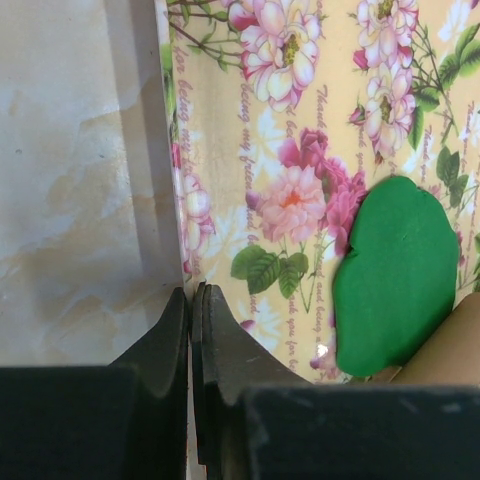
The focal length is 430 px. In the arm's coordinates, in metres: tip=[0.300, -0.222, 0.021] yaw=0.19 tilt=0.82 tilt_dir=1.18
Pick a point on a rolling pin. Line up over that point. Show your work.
Rolling pin: pixel (455, 359)
Where the gripper would land: (191, 291)
Offset right in the picture ≈ 0.135 m
Offset up in the picture ≈ -0.049 m
Picture right, in the arm's axes = (cos(yaw), sin(yaw)) = (cos(0.19), sin(0.19)) = (0.982, 0.189)
Picture up, in the arm's axes = (-sin(yaw), cos(yaw)) = (-0.189, 0.982)
Move = offset right × picture right + offset up × picture up = 0.135 × (0.982, 0.189) + (-0.049) × (-0.189, 0.982) = (0.142, -0.023) m
Goal = tip + move = (0.300, -0.222) + (0.142, -0.023) = (0.442, -0.245) m
Distance to move = √(0.142² + (-0.023)²) = 0.144 m
Lined up to begin with (within 0.02 m)? 0.144 ≥ 0.02, so no
